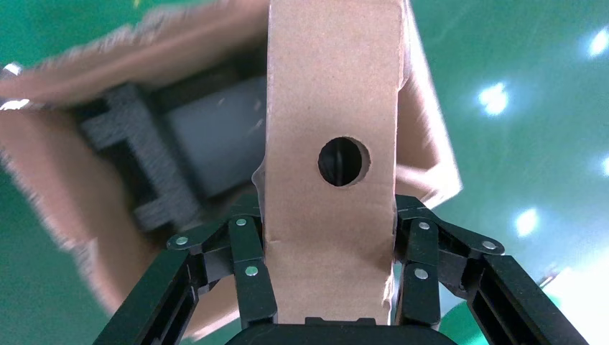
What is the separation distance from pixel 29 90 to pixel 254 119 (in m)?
0.312

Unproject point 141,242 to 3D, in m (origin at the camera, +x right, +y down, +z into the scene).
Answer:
(-0.242, 0.098, 0.458)

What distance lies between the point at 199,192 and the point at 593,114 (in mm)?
907

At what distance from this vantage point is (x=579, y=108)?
72.5cm

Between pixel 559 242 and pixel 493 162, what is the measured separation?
0.315 m

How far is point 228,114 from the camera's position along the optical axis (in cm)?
55.4

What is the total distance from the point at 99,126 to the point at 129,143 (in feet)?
0.182

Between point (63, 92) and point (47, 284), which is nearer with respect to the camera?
point (63, 92)

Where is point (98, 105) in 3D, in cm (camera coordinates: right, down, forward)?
(-29.0, -9.8, 43.1)

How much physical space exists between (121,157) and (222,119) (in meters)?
0.170

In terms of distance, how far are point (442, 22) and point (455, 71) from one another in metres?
0.096

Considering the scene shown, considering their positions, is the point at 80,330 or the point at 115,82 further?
the point at 80,330

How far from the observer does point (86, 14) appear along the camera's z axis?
0.456 m

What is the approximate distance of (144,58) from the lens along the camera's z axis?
36.4 centimetres

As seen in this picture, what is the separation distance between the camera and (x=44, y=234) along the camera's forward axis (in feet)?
1.651

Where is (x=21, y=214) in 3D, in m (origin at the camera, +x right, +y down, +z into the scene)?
(-0.448, 0.061, 0.489)

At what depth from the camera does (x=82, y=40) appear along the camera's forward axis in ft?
1.508

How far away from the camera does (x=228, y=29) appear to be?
1.265 feet

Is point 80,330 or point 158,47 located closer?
point 158,47

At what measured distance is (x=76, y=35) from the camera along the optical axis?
1.500 ft

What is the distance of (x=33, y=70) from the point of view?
298 mm

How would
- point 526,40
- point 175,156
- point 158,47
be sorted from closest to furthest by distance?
point 158,47 → point 175,156 → point 526,40

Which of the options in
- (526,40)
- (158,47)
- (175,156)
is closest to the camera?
(158,47)
